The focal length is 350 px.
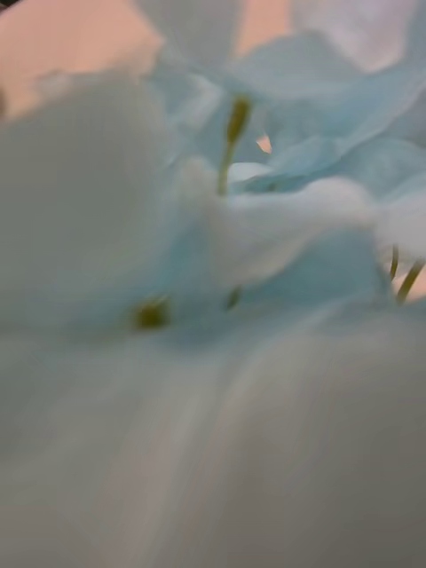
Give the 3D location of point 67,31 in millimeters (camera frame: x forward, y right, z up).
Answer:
(387, -158, 285)

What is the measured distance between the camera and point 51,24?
1.322 feet

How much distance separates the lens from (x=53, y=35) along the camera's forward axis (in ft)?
1.32

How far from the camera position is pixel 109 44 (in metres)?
0.35

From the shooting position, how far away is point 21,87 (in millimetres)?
435

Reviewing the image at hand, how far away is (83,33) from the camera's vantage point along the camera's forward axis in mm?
371

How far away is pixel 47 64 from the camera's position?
40.6cm

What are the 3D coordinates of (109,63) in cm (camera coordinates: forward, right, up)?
(34.8, -10.0, 22.4)

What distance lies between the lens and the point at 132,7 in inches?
13.06

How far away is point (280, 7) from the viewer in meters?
0.25

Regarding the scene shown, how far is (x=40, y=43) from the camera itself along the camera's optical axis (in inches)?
16.35

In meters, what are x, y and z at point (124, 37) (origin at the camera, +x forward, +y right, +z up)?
(0.337, -0.082, 0.242)

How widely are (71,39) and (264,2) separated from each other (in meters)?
0.24

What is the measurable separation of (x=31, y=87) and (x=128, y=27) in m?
0.16
